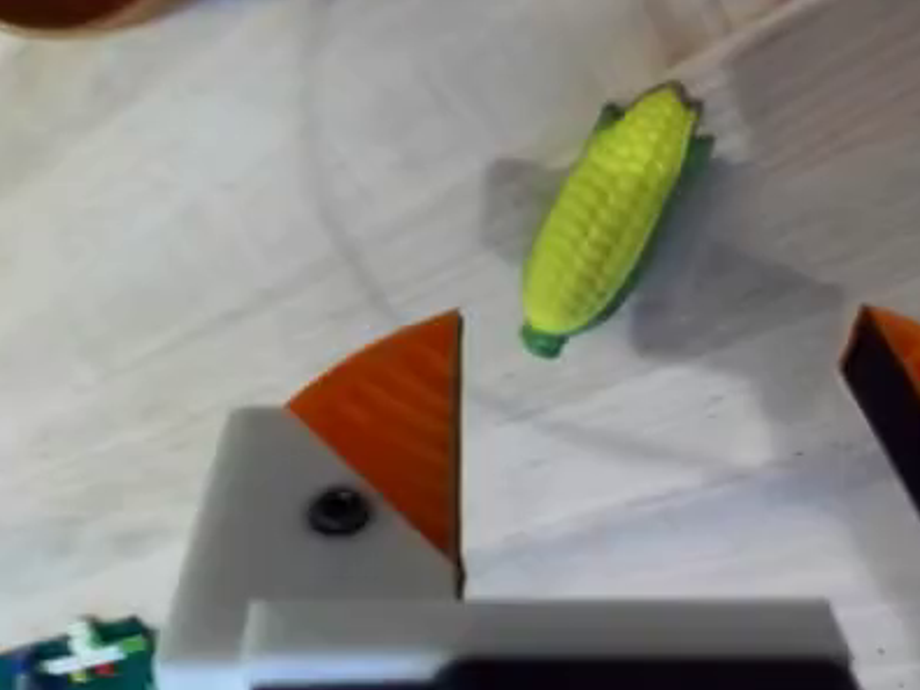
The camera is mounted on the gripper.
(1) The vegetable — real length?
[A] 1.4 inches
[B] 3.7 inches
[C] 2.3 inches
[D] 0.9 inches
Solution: [B]
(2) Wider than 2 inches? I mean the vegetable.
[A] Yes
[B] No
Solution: [B]
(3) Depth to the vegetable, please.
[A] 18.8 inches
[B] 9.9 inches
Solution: [B]
